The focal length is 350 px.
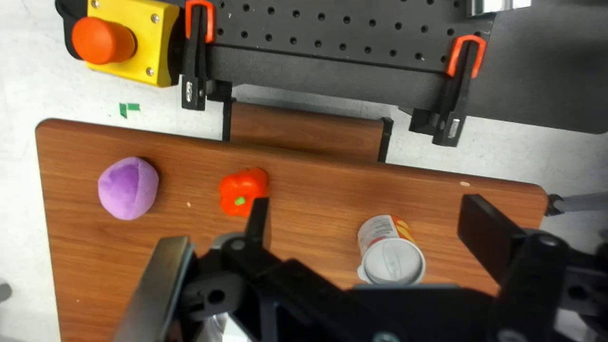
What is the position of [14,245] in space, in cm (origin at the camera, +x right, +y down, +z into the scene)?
(-108.2, 27.5, 130.3)

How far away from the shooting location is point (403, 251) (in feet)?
1.175

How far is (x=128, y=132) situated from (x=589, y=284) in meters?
0.425

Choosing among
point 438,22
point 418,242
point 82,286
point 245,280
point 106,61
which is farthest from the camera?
point 82,286

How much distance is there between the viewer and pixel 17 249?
4.287 ft

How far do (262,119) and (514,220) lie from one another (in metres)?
0.390

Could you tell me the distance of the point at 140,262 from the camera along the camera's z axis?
453 mm

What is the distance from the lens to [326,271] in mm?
437

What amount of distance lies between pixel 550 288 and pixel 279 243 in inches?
14.14

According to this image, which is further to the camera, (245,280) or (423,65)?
(423,65)

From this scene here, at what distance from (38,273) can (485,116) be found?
1.600 metres

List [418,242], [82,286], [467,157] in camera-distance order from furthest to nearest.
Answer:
[467,157]
[82,286]
[418,242]

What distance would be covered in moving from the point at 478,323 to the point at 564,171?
1.192 m

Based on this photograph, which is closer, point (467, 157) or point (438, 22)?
point (438, 22)

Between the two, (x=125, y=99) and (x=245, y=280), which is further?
(x=125, y=99)

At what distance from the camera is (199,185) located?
412 millimetres

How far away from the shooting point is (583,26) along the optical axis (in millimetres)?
332

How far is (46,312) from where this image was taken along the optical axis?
4.524ft

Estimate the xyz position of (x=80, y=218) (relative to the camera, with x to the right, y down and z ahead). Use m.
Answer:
(-0.281, 0.058, 0.437)

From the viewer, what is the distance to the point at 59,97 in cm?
109.8

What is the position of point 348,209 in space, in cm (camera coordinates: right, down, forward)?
(5.2, 4.3, 40.7)

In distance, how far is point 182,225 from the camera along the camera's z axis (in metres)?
0.431

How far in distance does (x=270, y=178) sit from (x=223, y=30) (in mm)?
166
